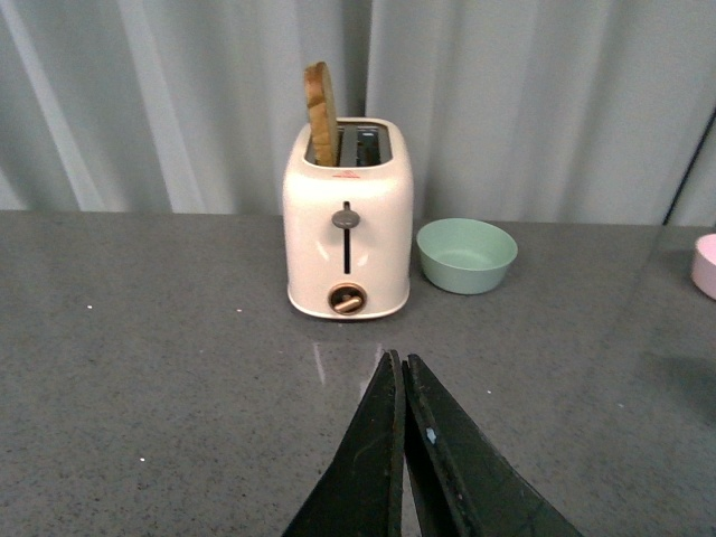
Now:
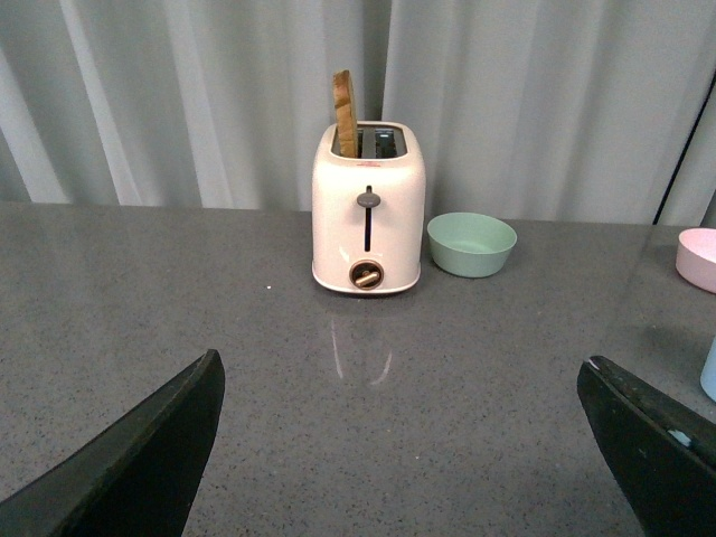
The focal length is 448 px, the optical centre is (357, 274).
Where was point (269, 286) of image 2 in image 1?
[239, 309]
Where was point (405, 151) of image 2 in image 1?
[390, 156]
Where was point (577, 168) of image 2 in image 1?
[583, 165]
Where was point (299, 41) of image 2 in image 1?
[269, 27]
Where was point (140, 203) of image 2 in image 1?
[103, 208]
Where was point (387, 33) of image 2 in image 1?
[370, 16]
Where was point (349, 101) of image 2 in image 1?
[324, 98]
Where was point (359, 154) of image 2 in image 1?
[338, 159]
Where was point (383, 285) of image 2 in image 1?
[366, 310]
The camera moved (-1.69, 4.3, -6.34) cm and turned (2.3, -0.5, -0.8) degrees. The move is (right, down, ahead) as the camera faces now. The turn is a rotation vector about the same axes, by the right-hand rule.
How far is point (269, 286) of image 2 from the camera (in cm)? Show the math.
Same point in image 1: (239, 309)
Lens distortion: small
With the camera's turn undone = (239, 309) rotated by (-2.3, 0.5, 0.8) degrees = (242, 325)
Parallax in y = 325 − 286 = 39 px
Pixels from centre = 325 − 274 = 51 px
Depth = (focal length × move down − pixels from centre × move ahead) / parallax = (448 × 4.3 − 51 × (-6.34)) / 39 = (1926.4 − (-323.34)) / 39 = 2249.74 / 39 = 57.7 cm
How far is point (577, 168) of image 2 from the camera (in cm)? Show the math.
Same point in image 1: (583, 165)
Lens distortion: small
With the camera's turn undone = (583, 165) rotated by (-2.3, 0.5, 0.8) degrees = (587, 187)
Parallax in y = 187 − 168 = 19 px
Pixels from centre = 187 − 274 = -87 px
Depth = (focal length × move down − pixels from centre × move ahead) / parallax = (448 × 4.3 − (-87) × (-6.34)) / 19 = (1926.4 − 551.58) / 19 = 1374.82 / 19 = 72.4 cm
